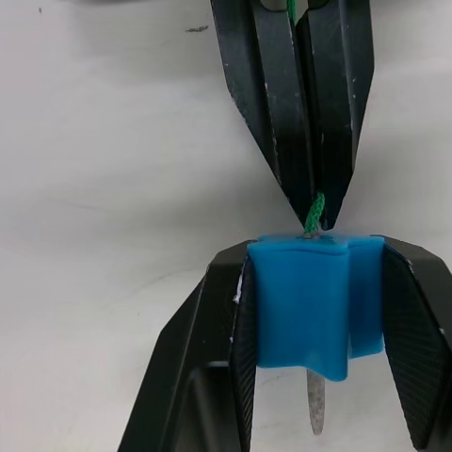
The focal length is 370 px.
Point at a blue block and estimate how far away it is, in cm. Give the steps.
Pixel: (318, 284)
Edges: (314, 370), (316, 238)
Size in the image = √((316 - 314)² + (370 - 238)²) = 132 px
Physical size ≈ 3.0 cm
Depth = focal length · physical size / size in the image = 370 · 3.0 / 132 = 8.4 cm
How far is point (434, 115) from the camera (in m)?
0.11
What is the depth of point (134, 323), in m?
0.11
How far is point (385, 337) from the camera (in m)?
0.09
